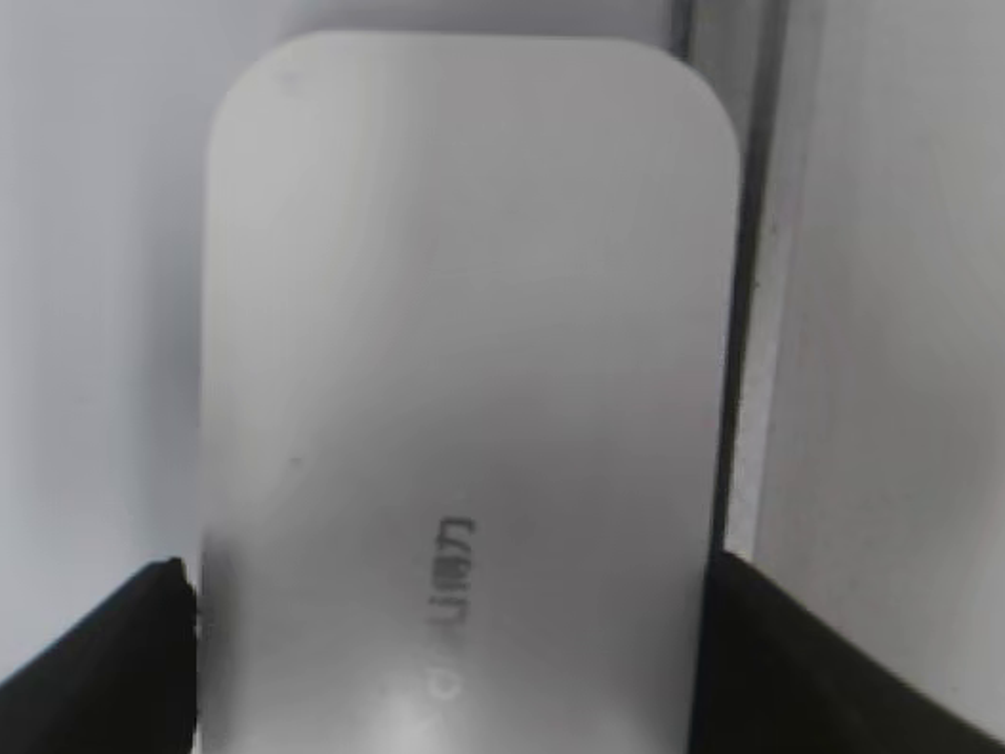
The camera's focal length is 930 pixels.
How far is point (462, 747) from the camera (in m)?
0.11
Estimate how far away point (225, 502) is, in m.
0.11
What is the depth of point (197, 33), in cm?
13.1
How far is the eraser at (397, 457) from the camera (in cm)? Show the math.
Physical span ≈ 6.0 cm
Endpoints: (202, 456), (715, 460)
Span in the image = √((715 − 202)² + (460 − 456)²) = 513 px
Distance from the camera = focal length × physical span ÷ span in the image = 930 × 6.0 ÷ 513 = 10.9 cm
